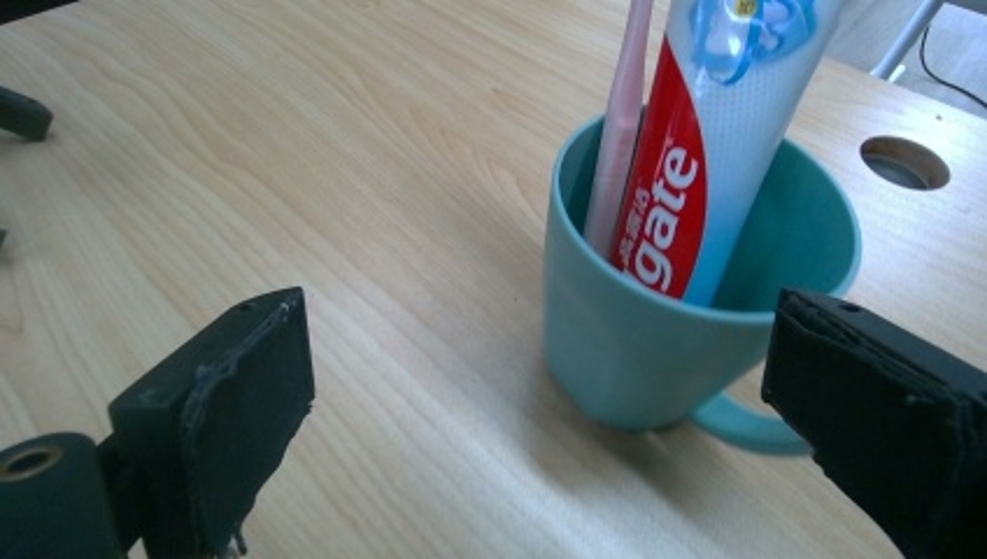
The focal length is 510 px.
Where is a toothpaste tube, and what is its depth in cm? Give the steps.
Pixel: (741, 45)
Edge pixels: (651, 102), (771, 156)
Apparent size = √((771 − 651)² + (156 − 102)²) = 132 px
True size ≈ 3.7 cm
Depth = focal length × true size / apparent size = 510 × 3.7 / 132 = 14.3 cm
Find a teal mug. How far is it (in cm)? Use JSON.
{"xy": [648, 355], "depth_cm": 15.3}
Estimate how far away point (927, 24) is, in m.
1.245
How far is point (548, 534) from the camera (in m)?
0.183
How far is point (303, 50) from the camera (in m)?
0.370
